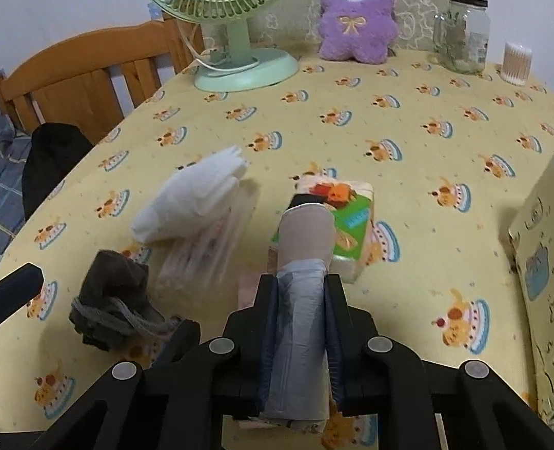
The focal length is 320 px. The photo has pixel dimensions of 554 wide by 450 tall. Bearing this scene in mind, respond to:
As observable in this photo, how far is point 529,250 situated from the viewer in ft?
0.484

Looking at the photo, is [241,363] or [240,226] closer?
[241,363]

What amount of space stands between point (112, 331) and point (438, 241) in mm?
214

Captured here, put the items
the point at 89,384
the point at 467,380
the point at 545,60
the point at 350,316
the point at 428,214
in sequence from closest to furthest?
the point at 467,380 < the point at 350,316 < the point at 89,384 < the point at 428,214 < the point at 545,60

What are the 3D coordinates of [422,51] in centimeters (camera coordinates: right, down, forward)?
(28.5, -34.3, 51.0)

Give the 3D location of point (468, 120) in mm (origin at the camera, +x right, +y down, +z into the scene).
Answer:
(224, -121, 309)

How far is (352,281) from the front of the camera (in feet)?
0.604

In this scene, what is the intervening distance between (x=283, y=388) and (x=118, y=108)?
87.9 centimetres

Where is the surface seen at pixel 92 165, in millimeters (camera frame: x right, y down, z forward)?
(-219, -66, 324)

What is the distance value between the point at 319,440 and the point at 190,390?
0.098 meters

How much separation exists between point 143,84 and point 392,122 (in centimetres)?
62.6

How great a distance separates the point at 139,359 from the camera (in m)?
0.164

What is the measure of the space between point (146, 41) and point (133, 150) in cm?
43.5

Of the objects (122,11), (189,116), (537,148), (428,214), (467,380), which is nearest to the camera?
(467,380)

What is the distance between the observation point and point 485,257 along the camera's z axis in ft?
0.597

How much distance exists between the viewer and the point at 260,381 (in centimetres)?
7.3

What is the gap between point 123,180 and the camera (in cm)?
29.4

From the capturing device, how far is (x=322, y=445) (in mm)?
123

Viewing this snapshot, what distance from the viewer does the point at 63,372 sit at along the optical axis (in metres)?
0.156

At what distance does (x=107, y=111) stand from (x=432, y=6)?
2.753 ft

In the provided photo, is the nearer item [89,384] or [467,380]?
[467,380]

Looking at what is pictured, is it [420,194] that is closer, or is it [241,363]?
[241,363]

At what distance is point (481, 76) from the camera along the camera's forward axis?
0.414 m
